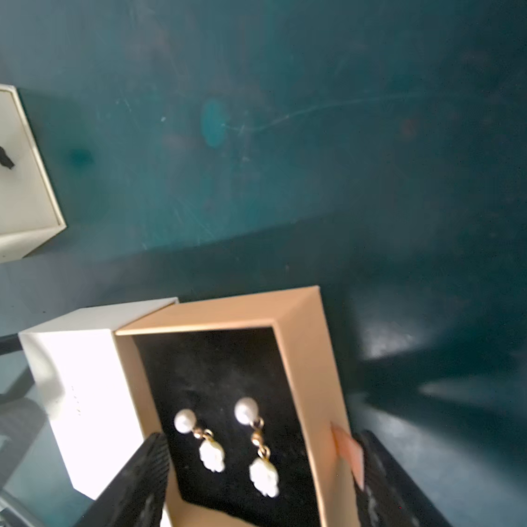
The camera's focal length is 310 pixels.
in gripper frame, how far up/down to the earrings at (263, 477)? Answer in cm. down by 2.4
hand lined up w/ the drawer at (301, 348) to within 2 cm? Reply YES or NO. NO.
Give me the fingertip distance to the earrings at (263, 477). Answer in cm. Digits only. 2.6
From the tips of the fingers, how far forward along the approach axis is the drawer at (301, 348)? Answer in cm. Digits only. 1.2
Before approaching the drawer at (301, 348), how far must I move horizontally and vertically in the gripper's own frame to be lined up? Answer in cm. right by 1.5 / up by 2.8
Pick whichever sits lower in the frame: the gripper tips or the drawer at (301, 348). The gripper tips.
